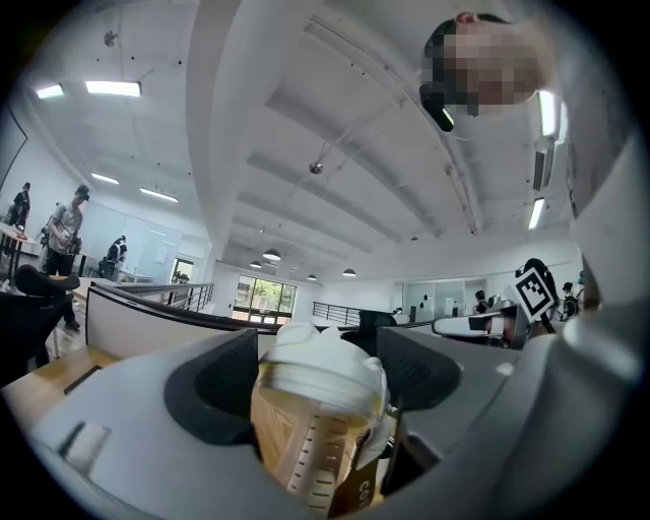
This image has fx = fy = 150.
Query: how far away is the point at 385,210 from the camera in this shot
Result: Seen from the camera, the point at 385,210 lies at a depth of 4.12 meters.
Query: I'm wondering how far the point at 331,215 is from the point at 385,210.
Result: The Euclidean distance from the point at 385,210 to the point at 331,215 measures 1.65 meters.
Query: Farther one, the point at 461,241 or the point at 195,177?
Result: As for the point at 461,241 and the point at 195,177, the farther away is the point at 461,241.
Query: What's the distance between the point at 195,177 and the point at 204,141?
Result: distance from the point at 195,177 to the point at 204,141 is roughly 0.61 meters
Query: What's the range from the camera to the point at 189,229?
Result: The point at 189,229 is at a depth of 3.88 meters.
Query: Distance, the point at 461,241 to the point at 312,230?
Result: A string stretched from the point at 461,241 to the point at 312,230 would measure 5.13 meters.
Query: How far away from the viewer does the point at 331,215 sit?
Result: Relative to the camera, the point at 331,215 sits at a depth of 4.76 meters.
